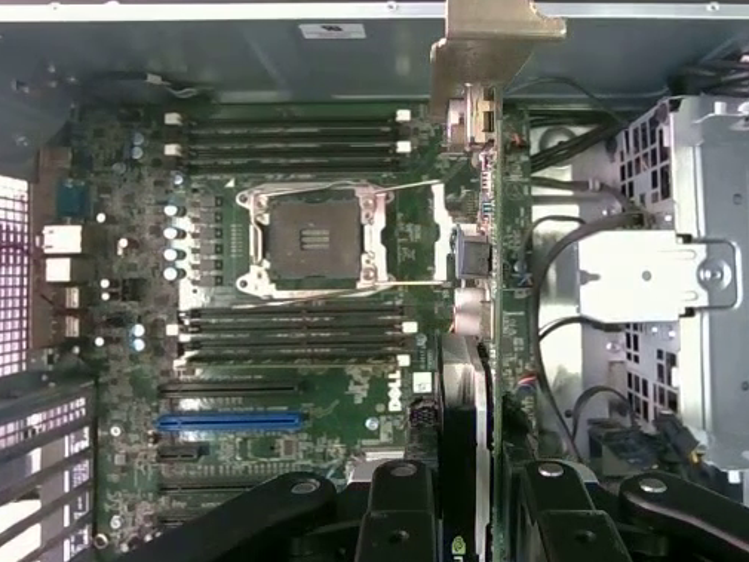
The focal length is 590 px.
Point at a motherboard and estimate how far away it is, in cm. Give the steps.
Location: (263, 267)
Edges: (55, 333), (522, 316)
Size in pixels = √((522 - 55)² + (333 - 316)²) = 467 px
True size ≈ 29.5 cm
Distance = focal length · true size / size in pixels = 590 · 29.5 / 467 = 37.3 cm
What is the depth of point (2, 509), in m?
0.29
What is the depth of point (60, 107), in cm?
33.1
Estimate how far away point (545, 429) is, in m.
0.38
